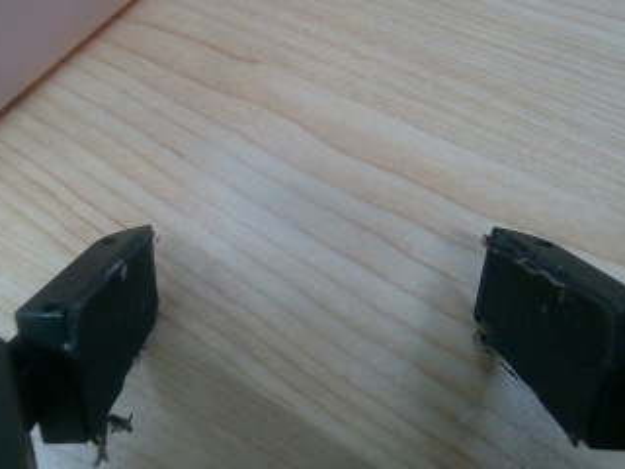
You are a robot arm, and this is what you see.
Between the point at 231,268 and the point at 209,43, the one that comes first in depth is the point at 231,268.
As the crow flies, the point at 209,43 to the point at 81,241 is 79 millimetres.
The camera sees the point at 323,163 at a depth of 122 millimetres.
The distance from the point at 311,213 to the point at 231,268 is 26 millimetres.
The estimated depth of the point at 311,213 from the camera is 115 millimetres.
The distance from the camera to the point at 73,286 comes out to 62 millimetres.
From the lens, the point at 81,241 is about 106 millimetres away.
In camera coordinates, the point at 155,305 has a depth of 96 millimetres.
